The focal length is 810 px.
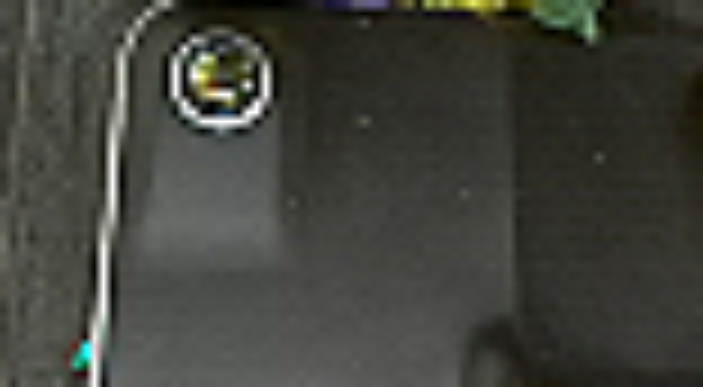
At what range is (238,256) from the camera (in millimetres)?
435

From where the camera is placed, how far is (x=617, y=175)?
0.536 metres

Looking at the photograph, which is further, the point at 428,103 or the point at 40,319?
the point at 40,319

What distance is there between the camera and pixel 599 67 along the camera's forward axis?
21.80 inches

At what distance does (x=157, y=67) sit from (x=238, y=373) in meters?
0.168

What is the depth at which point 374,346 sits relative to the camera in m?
0.444

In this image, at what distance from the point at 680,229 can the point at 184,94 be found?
335mm

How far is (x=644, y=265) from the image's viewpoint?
52.4 centimetres

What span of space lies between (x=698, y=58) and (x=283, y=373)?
373mm

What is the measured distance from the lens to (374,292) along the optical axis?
1.473 ft

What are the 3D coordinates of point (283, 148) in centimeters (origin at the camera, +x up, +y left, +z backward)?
(2.5, 3.7, -44.8)

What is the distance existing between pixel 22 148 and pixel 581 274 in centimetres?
46.3

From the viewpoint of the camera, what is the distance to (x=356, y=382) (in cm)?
43.8

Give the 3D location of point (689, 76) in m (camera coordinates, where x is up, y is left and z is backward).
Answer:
(0.084, -0.242, -0.568)

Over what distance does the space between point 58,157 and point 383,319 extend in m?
0.372

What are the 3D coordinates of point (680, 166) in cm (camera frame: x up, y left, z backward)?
(1.9, -22.6, -54.8)

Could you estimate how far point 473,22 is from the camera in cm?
49.1

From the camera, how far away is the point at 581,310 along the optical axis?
1.664 feet

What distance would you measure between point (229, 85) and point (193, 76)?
0.020 meters

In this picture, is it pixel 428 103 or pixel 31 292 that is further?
pixel 31 292
